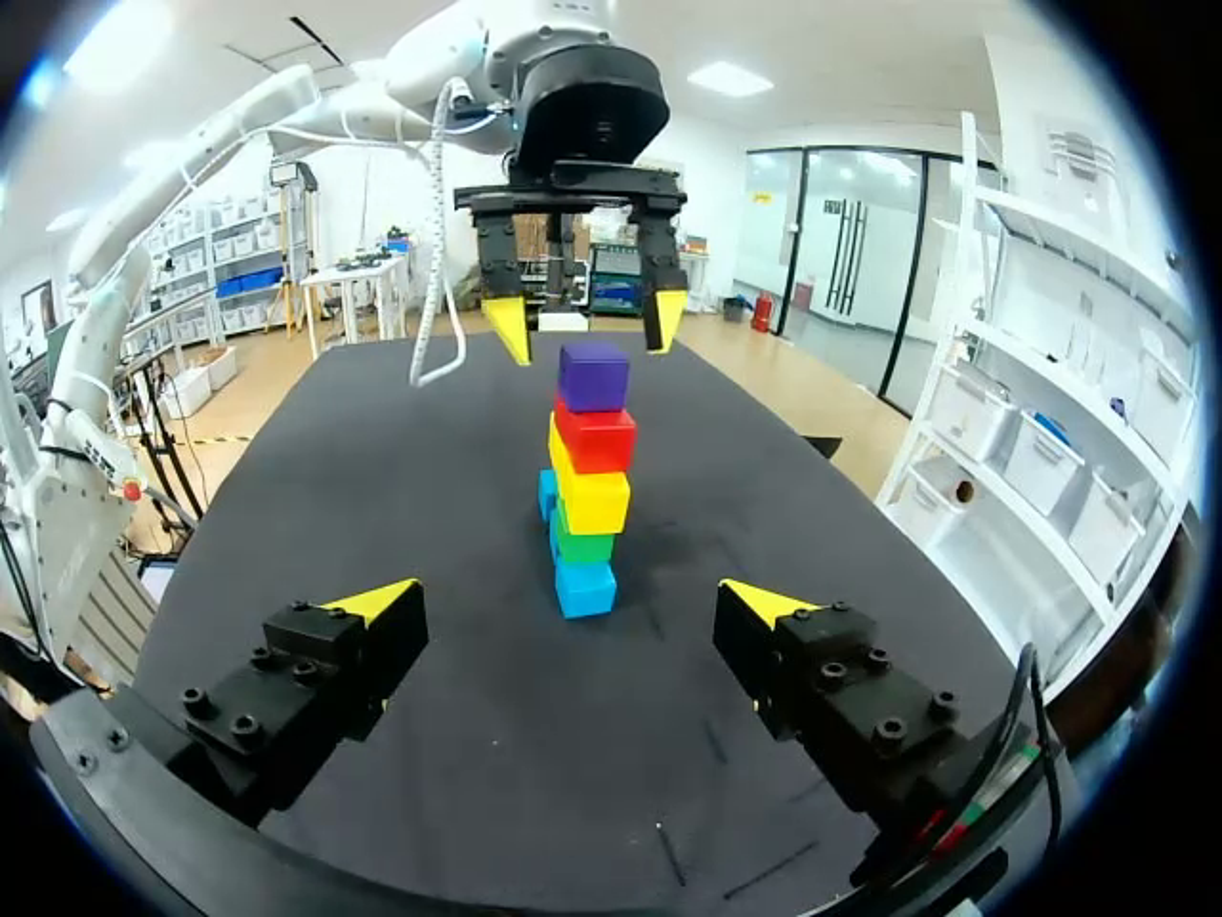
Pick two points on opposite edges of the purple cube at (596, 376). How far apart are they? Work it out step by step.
Real size ≈ 3.5 cm
Endpoints: (560, 376), (629, 376)
Size in pixels = 629 − 560 = 69 px
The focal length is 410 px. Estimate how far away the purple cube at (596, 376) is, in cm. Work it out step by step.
Depth = focal length × real size / size in pixels = 410 × 3.5 / 69 = 20.8 cm
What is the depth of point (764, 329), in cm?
431.8
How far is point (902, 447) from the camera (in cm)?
117.0
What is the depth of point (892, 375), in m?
2.771
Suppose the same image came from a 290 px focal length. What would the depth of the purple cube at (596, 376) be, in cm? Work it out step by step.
Depth = focal length × real size / size in pixels = 290 × 3.5 / 69 = 14.7 cm
